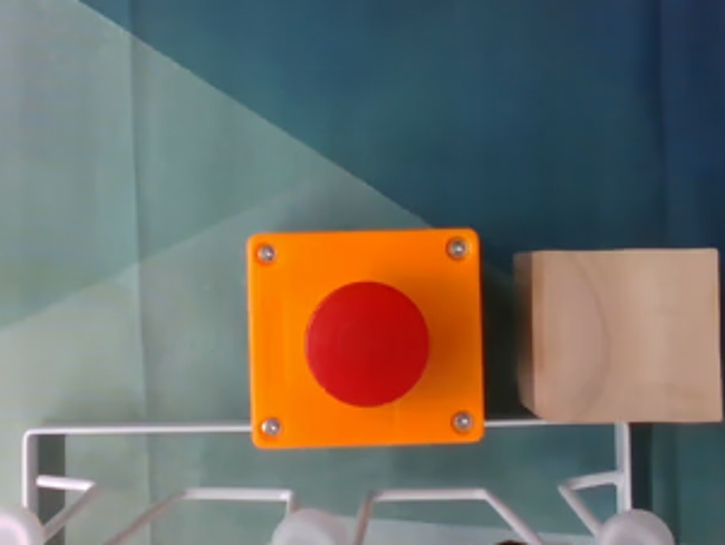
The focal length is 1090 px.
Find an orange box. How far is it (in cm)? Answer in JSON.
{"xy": [364, 341], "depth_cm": 34.2}
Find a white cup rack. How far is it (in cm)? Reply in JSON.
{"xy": [196, 493], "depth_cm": 42.4}
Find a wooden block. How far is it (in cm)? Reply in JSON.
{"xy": [612, 333], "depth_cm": 37.4}
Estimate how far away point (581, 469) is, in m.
0.432
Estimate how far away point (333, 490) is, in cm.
42.8
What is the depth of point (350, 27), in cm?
43.0
